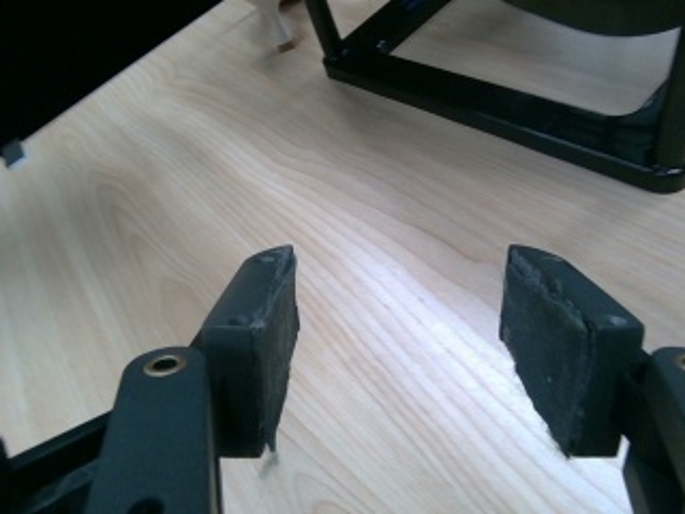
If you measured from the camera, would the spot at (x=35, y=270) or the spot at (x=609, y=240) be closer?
the spot at (x=609, y=240)
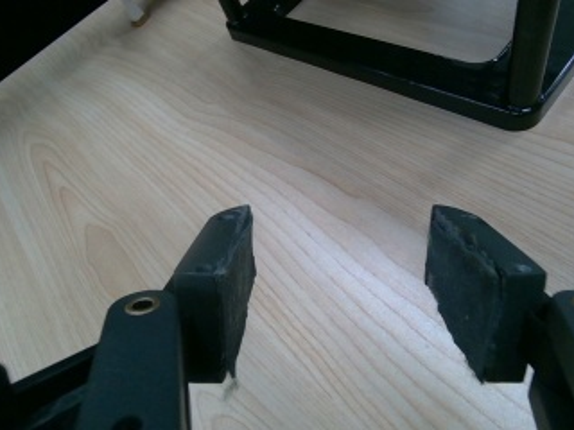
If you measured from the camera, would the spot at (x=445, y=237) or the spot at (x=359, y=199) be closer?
the spot at (x=445, y=237)
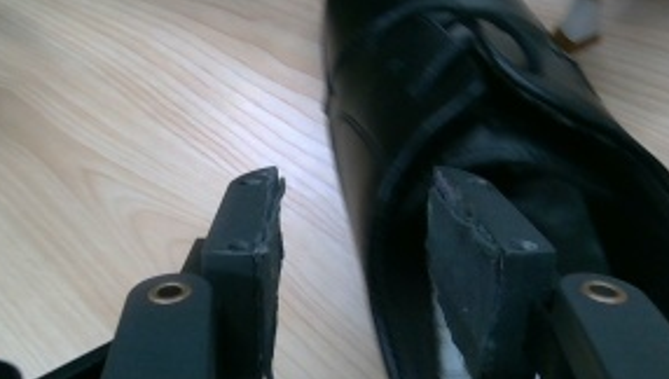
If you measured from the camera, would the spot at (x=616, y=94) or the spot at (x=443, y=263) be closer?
the spot at (x=443, y=263)
